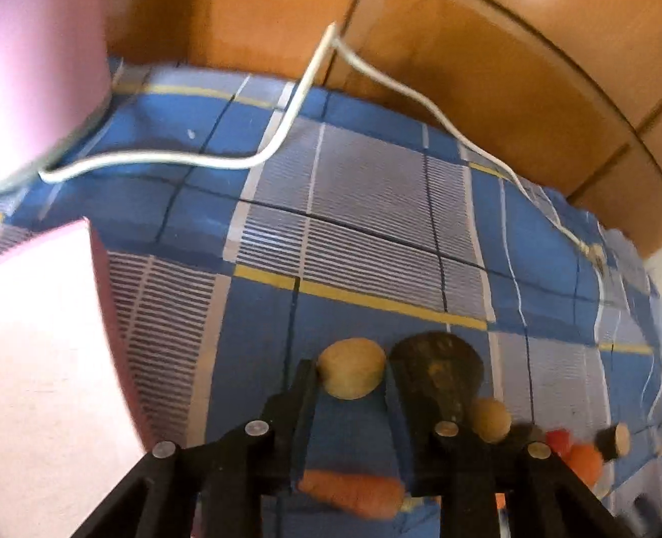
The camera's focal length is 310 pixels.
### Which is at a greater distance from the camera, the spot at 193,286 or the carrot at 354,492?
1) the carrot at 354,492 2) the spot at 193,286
2) the spot at 193,286

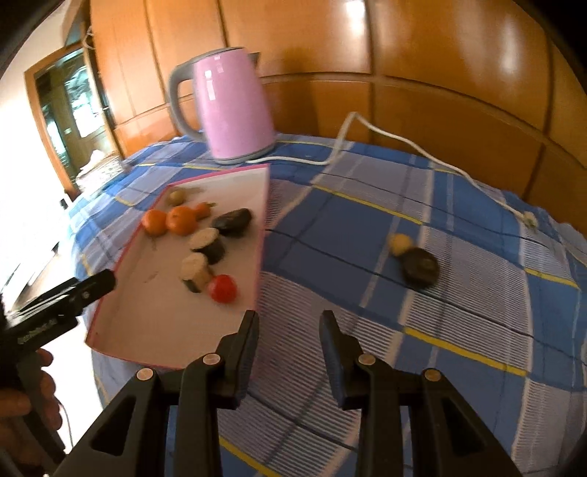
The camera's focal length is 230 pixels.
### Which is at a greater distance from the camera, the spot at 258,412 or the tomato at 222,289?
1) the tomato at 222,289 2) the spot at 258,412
1) the tomato at 222,289

